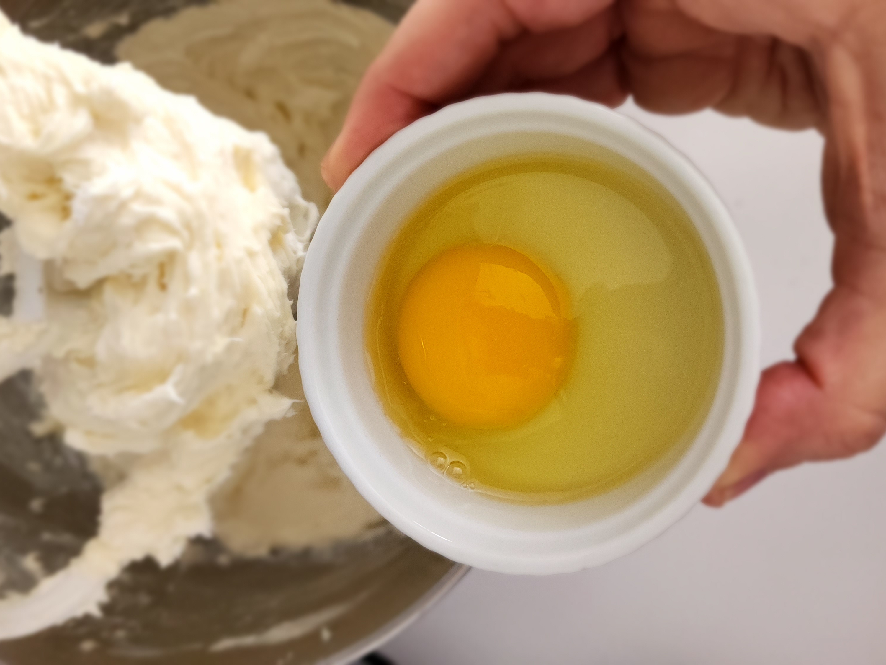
Q1. Estimate the distance between the camera and the round yellow yolk near [484, 337]. Report lengths in centimetres. Roughly is fine. Answer in JSON.
A1. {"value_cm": 19}

Q2. Is the camera more than 10cm away from the raw egg near [547, 327]? Answer in JSON.
A2. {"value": true}

Q3. Tell me the distance between the camera and the white ceramic ramekin. Report lengths in centimetres. Roughly is fine. Answer in JSON.
A3. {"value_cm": 18}

Q4. please estimate depth for point [651, 63]
Report lengths in centimetres. Roughly is fine. Answer in JSON.
A4. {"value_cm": 26}

Q5. For my depth test, please say which of point [500, 390] and point [310, 17] is the farther object. Answer in JSON.
A5. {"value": "point [310, 17]"}

